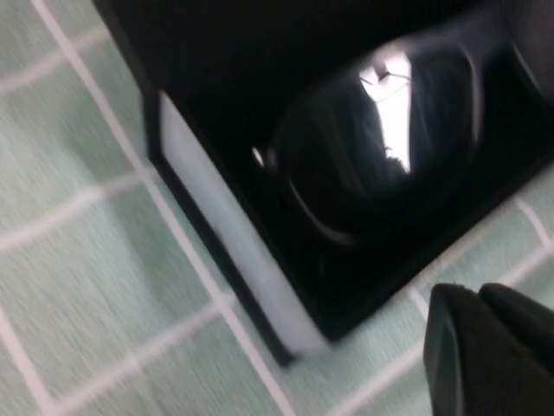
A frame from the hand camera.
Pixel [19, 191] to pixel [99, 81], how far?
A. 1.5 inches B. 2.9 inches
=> A
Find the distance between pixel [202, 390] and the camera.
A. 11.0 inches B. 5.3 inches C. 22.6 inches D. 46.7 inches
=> B
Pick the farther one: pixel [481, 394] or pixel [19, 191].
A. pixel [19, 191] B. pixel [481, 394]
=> A
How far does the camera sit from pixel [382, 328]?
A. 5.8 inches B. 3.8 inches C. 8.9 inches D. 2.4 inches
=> A
